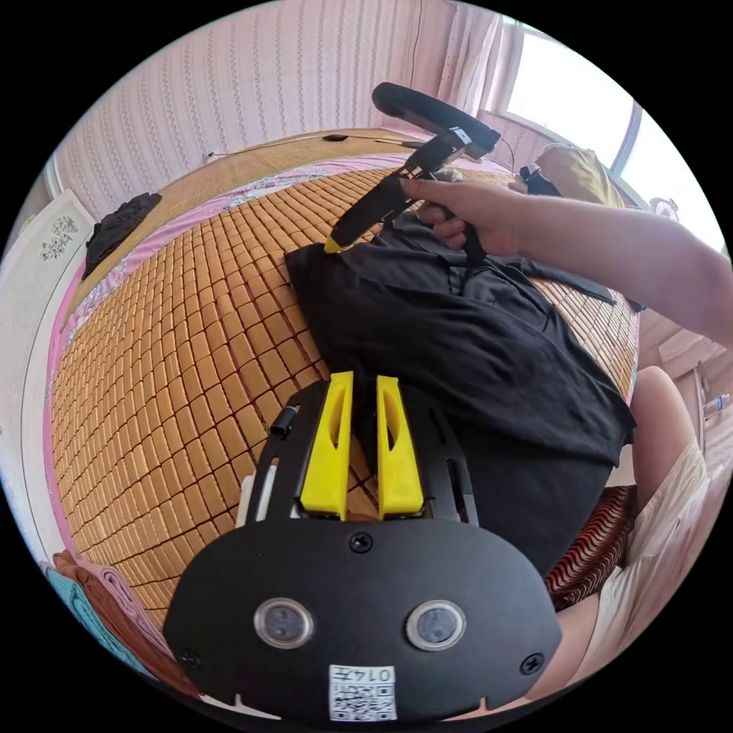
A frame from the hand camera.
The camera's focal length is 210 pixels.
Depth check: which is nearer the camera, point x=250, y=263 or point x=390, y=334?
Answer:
Point x=390, y=334 is in front.
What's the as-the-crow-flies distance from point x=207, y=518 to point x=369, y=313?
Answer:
I'd say 32.2 cm.
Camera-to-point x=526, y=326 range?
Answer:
Looks like 25.8 cm.
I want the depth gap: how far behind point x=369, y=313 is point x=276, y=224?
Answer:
by 11.0 cm
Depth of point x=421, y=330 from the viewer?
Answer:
24.9 cm, roughly.
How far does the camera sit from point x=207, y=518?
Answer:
It's about 17.2 cm away.
